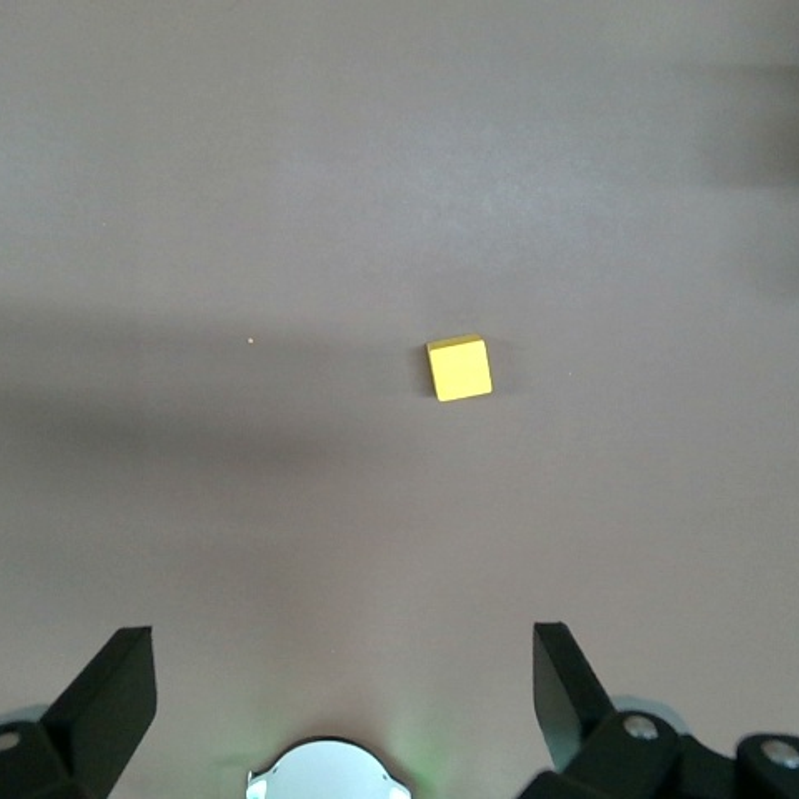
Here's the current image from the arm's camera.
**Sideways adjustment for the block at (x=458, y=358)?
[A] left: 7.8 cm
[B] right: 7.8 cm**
B

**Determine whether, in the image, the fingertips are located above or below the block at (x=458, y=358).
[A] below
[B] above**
A

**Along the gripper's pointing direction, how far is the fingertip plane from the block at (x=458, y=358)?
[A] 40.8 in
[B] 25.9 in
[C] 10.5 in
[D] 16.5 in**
D

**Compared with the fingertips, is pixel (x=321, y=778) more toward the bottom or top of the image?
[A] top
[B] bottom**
B

